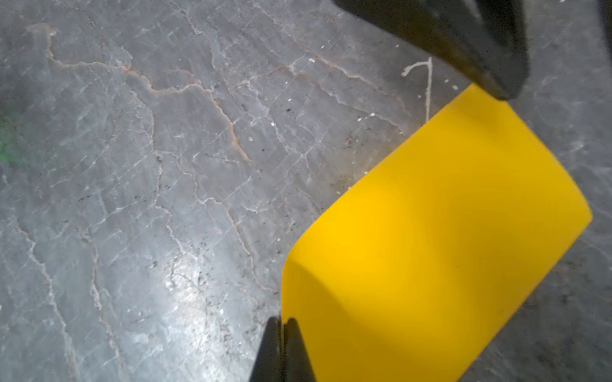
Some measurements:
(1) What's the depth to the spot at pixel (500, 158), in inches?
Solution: 6.2 inches or so.
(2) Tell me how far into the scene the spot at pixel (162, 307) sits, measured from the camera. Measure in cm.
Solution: The spot at pixel (162, 307) sits about 14.9 centimetres away.
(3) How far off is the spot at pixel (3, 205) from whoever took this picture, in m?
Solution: 0.169 metres or so.
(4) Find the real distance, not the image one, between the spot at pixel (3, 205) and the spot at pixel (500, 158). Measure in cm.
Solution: They're about 33.3 centimetres apart.
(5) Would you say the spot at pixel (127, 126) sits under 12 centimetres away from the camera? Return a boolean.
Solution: false
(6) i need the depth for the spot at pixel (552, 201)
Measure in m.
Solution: Maybe 0.155 metres.
